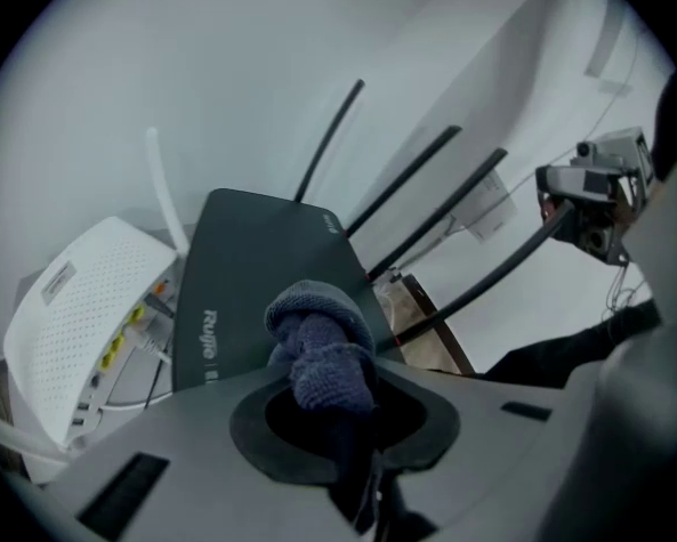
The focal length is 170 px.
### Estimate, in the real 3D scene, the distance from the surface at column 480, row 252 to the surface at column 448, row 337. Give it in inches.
19.5 inches.

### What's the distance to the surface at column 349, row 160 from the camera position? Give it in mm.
219 millimetres.

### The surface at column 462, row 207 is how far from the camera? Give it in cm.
44.9 centimetres.

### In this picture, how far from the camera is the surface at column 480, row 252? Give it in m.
0.690 metres.

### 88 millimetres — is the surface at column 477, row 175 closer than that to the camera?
No.

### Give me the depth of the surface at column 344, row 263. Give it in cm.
19.2 centimetres.

